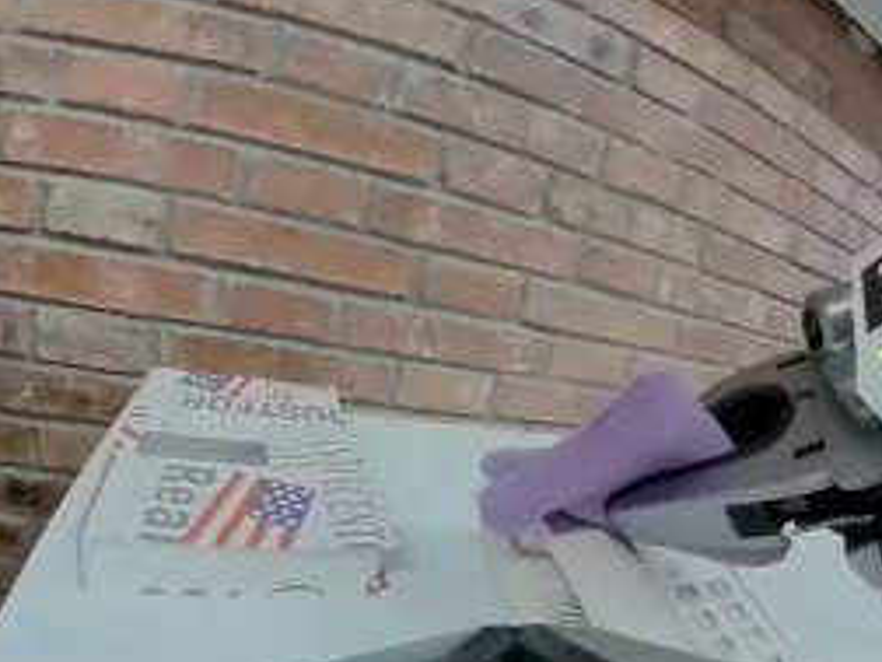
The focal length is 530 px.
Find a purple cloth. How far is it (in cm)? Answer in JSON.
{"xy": [656, 429], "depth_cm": 21.2}
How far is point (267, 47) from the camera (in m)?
0.414
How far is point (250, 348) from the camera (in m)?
0.493
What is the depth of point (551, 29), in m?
0.506
